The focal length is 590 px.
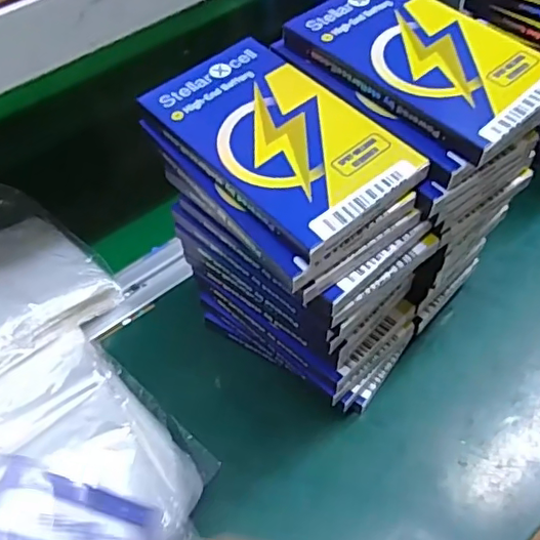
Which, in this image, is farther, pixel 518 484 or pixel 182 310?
pixel 182 310

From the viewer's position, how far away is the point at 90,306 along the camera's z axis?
439 mm

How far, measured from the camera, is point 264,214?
0.903 ft

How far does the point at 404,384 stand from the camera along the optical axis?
40.1 cm

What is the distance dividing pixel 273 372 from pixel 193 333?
0.070 metres

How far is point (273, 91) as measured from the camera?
31.5cm

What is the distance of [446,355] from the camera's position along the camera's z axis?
414 mm

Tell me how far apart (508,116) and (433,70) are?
0.149 feet

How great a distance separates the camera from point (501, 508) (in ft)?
1.127

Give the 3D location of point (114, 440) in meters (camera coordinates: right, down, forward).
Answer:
(-0.098, 0.107, 0.368)

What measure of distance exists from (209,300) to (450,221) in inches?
7.04

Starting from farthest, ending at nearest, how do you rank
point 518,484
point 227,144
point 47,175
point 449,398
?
point 47,175 → point 449,398 → point 518,484 → point 227,144

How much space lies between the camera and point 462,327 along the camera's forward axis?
0.425m

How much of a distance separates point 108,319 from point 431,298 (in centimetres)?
24.0

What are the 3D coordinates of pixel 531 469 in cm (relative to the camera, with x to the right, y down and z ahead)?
(16.2, 12.4, 35.7)

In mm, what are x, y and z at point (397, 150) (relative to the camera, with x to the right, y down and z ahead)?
(61, -57, 286)

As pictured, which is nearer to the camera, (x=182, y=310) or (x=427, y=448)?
(x=427, y=448)

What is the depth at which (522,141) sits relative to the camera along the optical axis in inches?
12.13

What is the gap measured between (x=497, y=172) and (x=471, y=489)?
0.190 m

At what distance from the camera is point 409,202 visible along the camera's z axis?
0.294 m

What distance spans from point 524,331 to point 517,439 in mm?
83

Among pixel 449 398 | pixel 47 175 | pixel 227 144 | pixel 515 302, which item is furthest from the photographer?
pixel 47 175

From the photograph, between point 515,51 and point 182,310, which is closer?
point 515,51
